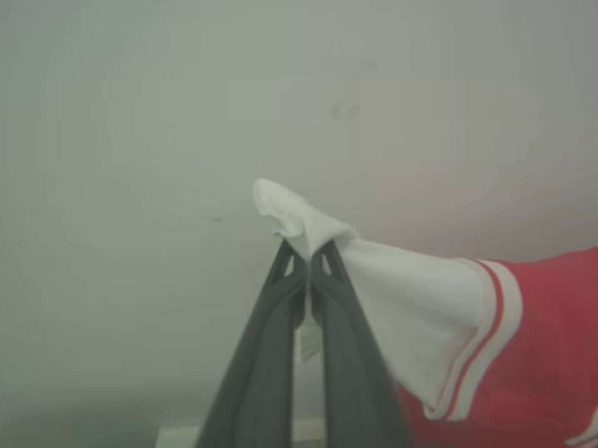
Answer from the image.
400 millimeters: is point 595,20 farther than that from the camera? Write 1 for yes and 0 for no.
=> 0
Give the depth of point 535,161 relative to the camera.
=> 251 millimeters.
Work out how far point 586,228 is from the camera's viewpoint.
=> 280 millimeters.
What depth does the camera see point 438,28 at?
=> 208 millimeters.
Give the depth of point 300,147 relative to the camera.
=> 252 millimeters.
